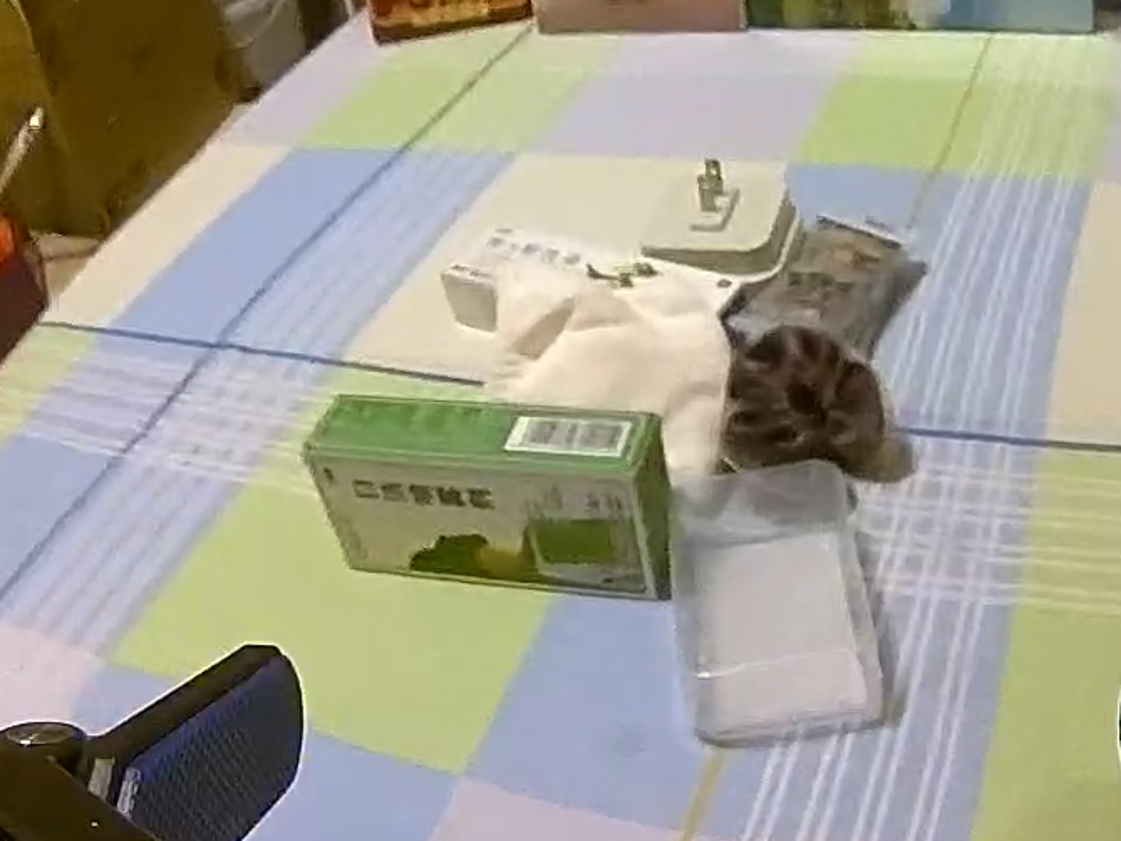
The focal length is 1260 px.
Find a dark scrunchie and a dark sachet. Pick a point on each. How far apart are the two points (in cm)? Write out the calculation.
Dark scrunchie: at (803, 401), depth ≈ 41.9 cm
Dark sachet: at (836, 272), depth ≈ 48.5 cm
Offset across the image ≈ 5.1 cm
Depth offset = 48.5 − 41.9 = 6.6 cm
Total distance = √(offset across the image² + depth offset²) = √(5.1² + 6.6²) = 8.3 cm
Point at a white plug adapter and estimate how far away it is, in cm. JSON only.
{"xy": [721, 225], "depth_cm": 51.0}
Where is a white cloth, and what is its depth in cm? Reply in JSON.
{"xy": [624, 356], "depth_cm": 43.0}
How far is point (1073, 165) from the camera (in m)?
0.566
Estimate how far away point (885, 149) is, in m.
0.597
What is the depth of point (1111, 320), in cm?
47.5
